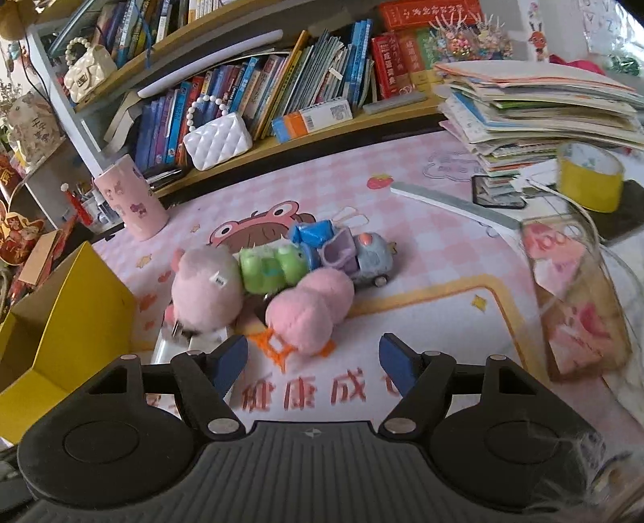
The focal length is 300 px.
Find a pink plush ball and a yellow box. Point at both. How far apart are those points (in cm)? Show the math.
Pink plush ball: pixel (329, 282), depth ≈ 23.0 cm
Yellow box: pixel (68, 329), depth ≈ 22.2 cm
Offset in the image plane ≈ 26.1 cm
Depth offset = 23.0 - 22.2 = 0.8 cm
Straight-line distance = √(offset in the image plane² + depth offset²) = √(26.1² + 0.8²) = 26.1 cm
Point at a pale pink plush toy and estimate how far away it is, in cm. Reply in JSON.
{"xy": [206, 285], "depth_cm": 24.6}
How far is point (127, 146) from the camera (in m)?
0.576
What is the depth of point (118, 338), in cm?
30.4
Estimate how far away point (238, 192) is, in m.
0.524
